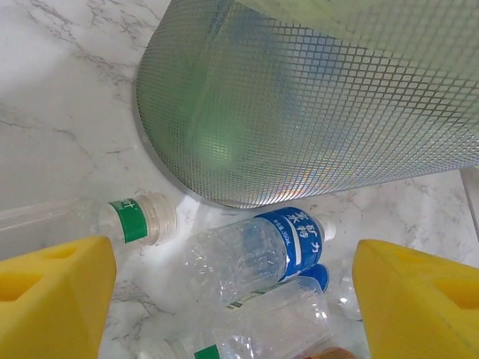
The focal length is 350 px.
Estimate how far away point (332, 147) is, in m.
0.188
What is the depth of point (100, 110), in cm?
30.9
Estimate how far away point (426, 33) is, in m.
0.109
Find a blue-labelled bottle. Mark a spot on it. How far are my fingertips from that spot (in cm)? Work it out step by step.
Where the fingertips would meet: pixel (234, 255), depth ≈ 9.5 cm
Blue-labelled bottle: pixel (233, 260), depth ≈ 29.0 cm
Ahead = object depth − fingertip depth = 29.0 − 9.5 = 19.5 cm
Right of the fingertips ≈ 0.1 cm
Down from the fingertips ≈ 6.5 cm
Straight-line distance = √(ahead² + right² + down²) = √(19.5² + 0.1² + 6.5²) = 20.6 cm
